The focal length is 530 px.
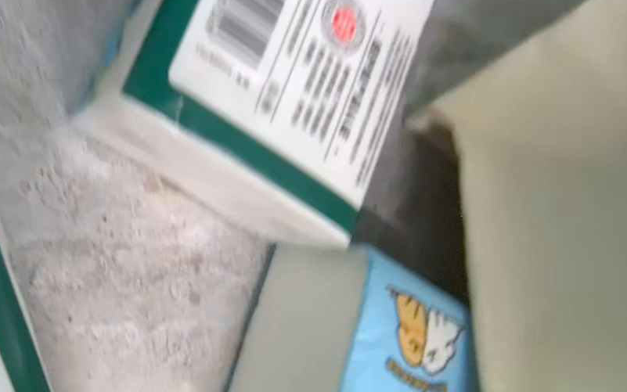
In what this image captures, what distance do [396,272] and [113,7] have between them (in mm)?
136

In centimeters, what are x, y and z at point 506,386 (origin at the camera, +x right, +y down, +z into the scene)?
(6.2, 6.2, 20.7)

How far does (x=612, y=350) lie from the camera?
0.683 ft

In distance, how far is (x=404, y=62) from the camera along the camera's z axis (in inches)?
7.71

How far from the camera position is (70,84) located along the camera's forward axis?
0.575 feet

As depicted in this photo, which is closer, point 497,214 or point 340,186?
point 340,186

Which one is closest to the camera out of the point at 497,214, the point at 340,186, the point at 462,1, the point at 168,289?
the point at 340,186

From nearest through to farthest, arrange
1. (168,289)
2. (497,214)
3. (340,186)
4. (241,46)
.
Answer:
(241,46) < (340,186) < (168,289) < (497,214)

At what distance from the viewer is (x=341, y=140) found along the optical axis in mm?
177

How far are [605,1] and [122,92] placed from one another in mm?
189

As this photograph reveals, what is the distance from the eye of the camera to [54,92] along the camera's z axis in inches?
6.75

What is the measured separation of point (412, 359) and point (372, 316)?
0.074 ft

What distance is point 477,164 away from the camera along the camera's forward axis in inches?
9.71

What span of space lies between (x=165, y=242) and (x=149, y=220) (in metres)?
0.010

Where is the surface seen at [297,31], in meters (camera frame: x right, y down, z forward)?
(-0.006, -0.046, 0.167)

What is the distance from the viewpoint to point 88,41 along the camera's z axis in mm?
180

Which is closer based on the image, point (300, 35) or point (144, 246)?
point (300, 35)

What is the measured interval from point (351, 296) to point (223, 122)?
0.246ft

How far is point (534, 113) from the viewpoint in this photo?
25.5 centimetres

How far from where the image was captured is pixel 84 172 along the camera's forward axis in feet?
0.581

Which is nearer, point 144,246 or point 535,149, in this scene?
point 144,246

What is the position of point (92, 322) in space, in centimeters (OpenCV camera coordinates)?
(-7.9, 4.3, 17.7)

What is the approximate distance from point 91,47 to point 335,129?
0.091m
